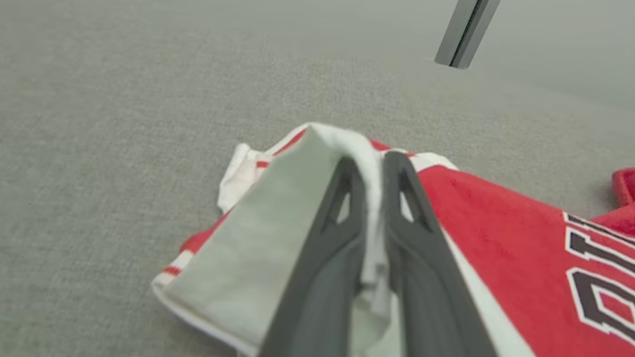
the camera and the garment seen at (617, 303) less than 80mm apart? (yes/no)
no

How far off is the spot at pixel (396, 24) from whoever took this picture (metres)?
approx. 0.659m

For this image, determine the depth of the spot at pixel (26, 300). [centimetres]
approx. 16.9cm

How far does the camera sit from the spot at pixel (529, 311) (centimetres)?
approx. 16.2cm

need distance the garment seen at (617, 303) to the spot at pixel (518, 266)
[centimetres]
approx. 4.2cm

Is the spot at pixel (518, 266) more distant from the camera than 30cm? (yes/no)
no

